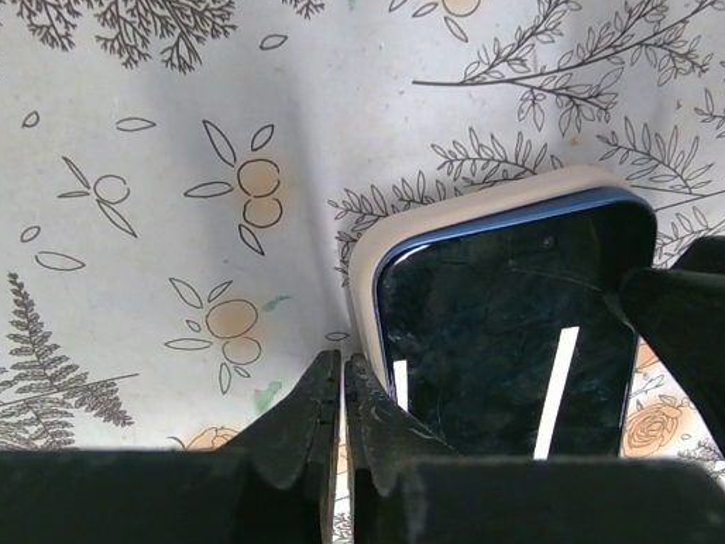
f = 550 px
### What distance separates pixel (202, 244) from the camera? A rough figure will do. Don't use digits.
One hundred twenty-seven millimetres

### Looking at this photo, what's the depth of pixel (608, 85)? A rough figure will do. Don't use digits.
One hundred thirty-seven millimetres

### Would pixel (708, 6) be more than 72 millimetres from the camera in this shot?
Yes

### Distance, pixel (608, 85) to pixel (708, 6)? A rough figure will do. Don't use digits.
Twenty-nine millimetres

